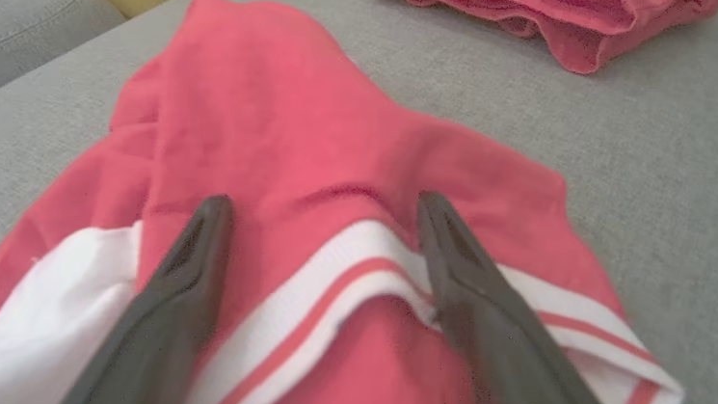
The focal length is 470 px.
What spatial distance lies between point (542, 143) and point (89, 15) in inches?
18.14

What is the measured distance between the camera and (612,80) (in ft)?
0.85

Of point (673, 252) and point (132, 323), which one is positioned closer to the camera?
point (132, 323)

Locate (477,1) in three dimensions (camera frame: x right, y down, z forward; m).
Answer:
(0.064, -0.109, 0.254)

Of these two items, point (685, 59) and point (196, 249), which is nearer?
point (196, 249)

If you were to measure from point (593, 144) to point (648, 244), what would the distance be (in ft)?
0.18

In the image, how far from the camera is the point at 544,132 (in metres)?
0.22

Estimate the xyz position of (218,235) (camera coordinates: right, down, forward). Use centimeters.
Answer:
(-2.8, 0.7, 9.3)

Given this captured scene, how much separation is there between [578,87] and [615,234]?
0.324ft

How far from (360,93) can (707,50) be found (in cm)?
27.4

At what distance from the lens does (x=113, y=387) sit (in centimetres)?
6.4

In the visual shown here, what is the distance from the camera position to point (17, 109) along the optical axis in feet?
0.78

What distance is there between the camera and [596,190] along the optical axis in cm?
20.1

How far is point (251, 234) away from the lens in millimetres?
106

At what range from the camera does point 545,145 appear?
0.711ft

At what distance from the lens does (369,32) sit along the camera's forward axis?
28.3 centimetres
